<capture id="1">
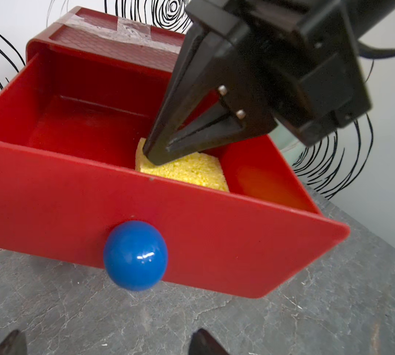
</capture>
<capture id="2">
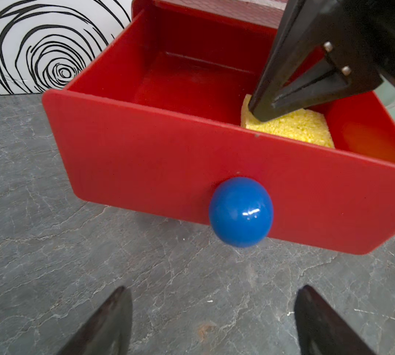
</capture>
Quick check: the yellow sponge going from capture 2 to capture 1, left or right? left
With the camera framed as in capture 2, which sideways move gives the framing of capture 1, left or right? right
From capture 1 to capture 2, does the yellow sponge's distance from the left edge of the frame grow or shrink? grow
